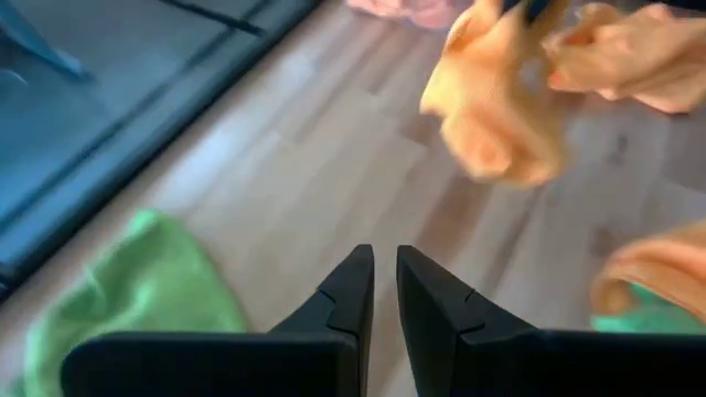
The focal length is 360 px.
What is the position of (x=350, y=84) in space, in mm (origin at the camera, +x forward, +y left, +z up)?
(477, 7, 157)

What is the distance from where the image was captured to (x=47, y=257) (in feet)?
1.240

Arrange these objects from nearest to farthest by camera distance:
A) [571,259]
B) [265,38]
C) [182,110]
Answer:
[571,259] → [182,110] → [265,38]

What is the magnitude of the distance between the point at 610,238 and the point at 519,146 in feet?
0.510

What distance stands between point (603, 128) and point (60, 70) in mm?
2657

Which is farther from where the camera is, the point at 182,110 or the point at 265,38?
the point at 265,38

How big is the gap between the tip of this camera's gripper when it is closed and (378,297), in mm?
229

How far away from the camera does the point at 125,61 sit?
2027 millimetres

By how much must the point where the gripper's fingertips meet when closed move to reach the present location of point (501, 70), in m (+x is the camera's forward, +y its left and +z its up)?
(0.159, -0.100, 0.119)

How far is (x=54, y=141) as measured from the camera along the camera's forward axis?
1750mm

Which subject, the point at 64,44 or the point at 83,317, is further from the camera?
the point at 64,44

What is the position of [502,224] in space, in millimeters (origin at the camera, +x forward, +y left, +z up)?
(353, -146, -23)

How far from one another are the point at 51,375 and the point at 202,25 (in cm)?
230.4

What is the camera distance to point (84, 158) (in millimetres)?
1670

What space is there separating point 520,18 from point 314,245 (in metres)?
0.266

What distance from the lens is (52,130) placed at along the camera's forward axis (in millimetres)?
1788

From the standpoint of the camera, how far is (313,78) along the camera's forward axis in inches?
19.27

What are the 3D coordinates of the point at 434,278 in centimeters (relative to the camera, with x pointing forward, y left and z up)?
(8.0, -1.8, -1.7)

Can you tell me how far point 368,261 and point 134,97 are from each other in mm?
2185

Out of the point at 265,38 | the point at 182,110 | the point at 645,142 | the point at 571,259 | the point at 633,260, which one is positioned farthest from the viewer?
the point at 265,38

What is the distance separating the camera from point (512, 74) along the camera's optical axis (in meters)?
0.270

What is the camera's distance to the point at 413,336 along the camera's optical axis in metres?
0.084

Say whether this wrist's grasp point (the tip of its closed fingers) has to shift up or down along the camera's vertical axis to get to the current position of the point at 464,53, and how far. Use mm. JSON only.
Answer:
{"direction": "up", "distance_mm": 137}

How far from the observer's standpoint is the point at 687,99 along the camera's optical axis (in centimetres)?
39.4

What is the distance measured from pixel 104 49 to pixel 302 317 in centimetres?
269.9

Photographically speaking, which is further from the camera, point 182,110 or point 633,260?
point 182,110

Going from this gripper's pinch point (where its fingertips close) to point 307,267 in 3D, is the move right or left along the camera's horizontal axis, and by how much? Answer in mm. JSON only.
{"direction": "left", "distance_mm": 57}
